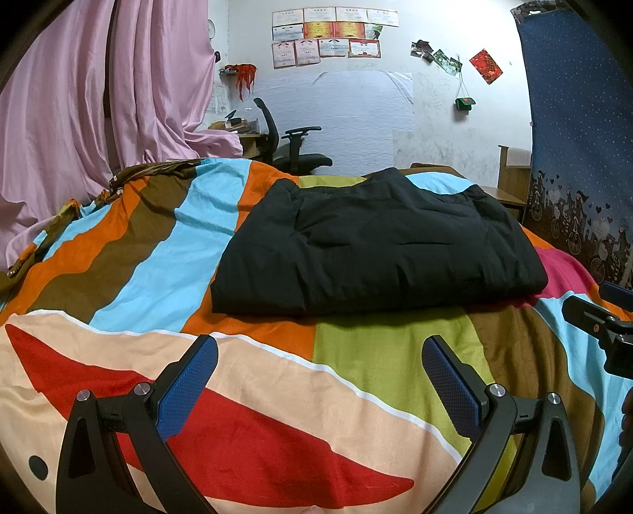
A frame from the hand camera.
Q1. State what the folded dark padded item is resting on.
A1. It is lying on top of the multicoloured bedding.

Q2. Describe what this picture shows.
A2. A gripper with two blue-padded jaws is held over a bed in a room with curtains, a desk chair and papers on the wall.

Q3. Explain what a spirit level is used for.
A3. It is used to check whether a surface is perfectly horizontal or vertical.

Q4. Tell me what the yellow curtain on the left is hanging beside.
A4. The curtain is pink, not yellow; it hangs beside the bed.

Q5. Check: the large black padded garment at x=376, y=250 nearer than 45 cm to camera?
A5. Yes.

